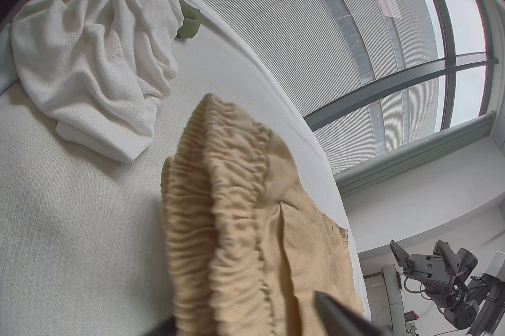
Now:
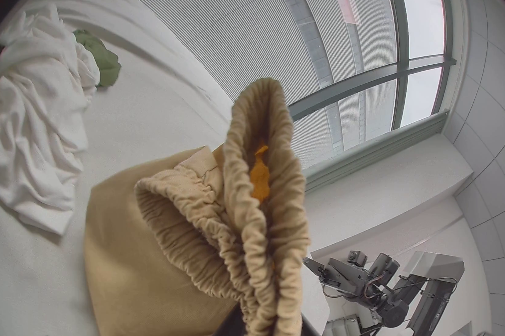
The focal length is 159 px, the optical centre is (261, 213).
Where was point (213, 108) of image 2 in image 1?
[268, 97]
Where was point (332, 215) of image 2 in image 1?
[373, 219]
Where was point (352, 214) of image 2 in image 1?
[394, 218]
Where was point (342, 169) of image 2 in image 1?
[384, 171]
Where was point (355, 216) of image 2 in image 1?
[398, 221]
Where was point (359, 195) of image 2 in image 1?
[401, 199]
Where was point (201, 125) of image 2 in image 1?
[265, 108]
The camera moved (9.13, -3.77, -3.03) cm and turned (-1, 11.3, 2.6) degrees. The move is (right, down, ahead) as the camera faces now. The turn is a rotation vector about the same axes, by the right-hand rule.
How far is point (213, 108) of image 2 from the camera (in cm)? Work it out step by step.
Same point in image 1: (268, 97)
Lens distortion: too large to triangulate
Depth ~ 52.2 cm
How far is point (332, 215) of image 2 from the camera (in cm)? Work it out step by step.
Same point in image 1: (373, 219)
Lens distortion: too large to triangulate
Depth ~ 193.0 cm
